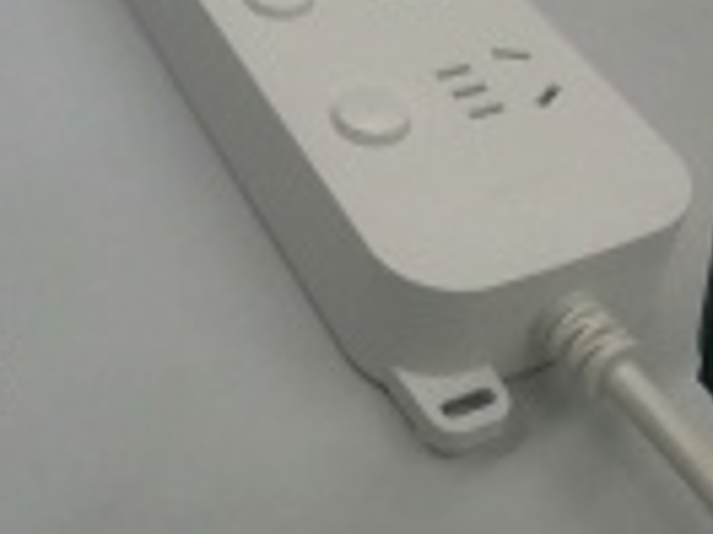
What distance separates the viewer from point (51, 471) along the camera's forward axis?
204 mm

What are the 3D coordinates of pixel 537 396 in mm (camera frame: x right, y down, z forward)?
(34, 24, 226)

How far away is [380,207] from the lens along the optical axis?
21.2 cm

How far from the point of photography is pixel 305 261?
23.3 cm

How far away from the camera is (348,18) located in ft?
0.815

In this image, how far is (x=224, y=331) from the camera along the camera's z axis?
0.229m

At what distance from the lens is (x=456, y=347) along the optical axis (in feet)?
0.696

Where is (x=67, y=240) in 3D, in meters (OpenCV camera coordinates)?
(-0.060, -0.006, 0.240)

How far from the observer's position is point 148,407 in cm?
21.5

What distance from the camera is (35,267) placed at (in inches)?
9.24

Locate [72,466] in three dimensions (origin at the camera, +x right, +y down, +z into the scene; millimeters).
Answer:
(-51, 35, 205)

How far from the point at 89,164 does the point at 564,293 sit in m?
0.108

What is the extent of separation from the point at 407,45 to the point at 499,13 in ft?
0.080

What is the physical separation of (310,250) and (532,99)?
5.4cm

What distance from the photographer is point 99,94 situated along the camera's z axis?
27.1cm
